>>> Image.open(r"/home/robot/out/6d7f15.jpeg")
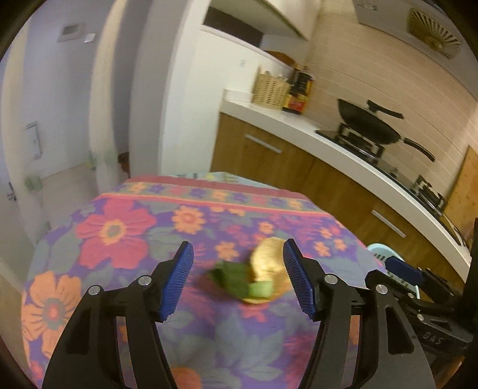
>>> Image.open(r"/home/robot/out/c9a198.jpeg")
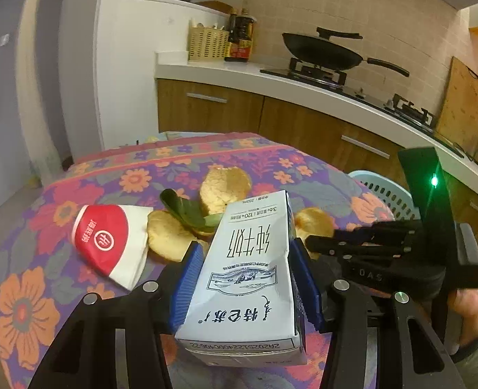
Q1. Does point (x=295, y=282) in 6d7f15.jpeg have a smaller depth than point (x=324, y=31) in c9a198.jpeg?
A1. yes

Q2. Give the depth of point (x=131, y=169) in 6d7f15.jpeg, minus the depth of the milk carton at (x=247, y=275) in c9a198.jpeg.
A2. 72.0 cm

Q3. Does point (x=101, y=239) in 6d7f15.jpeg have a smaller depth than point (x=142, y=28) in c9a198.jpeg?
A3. yes

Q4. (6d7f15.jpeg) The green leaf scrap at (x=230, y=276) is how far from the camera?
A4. 17.5 cm

